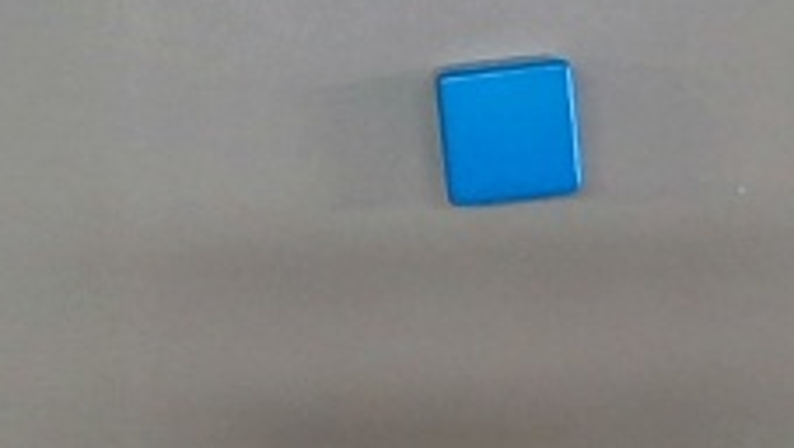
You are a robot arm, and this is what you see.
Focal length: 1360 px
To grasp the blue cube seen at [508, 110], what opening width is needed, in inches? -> 2.0 in
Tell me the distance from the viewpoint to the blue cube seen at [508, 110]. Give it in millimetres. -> 502 mm
